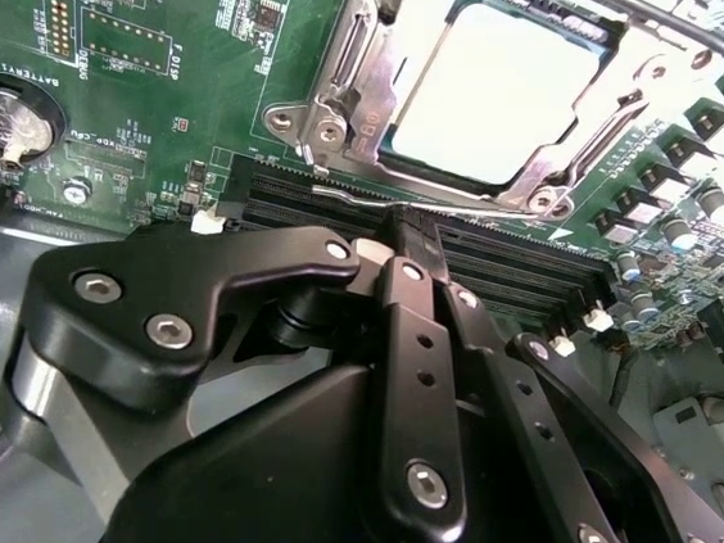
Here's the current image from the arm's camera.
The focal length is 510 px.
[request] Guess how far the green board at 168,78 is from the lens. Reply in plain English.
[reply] 12.8 cm.
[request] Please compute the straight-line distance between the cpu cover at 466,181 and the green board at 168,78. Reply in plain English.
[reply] About 8.6 cm.
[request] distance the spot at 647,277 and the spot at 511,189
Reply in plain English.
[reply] Somewhere around 8.7 cm.
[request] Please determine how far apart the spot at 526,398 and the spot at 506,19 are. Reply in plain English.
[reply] Estimated: 8.0 cm.
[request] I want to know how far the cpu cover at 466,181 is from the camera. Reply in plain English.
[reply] I'd estimate 15.0 cm.
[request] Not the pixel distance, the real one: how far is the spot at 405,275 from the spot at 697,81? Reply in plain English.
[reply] 9.5 cm or so.
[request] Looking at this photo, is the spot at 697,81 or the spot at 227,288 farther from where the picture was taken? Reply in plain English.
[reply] The spot at 697,81 is further away.
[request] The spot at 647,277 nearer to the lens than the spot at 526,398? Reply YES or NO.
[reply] NO
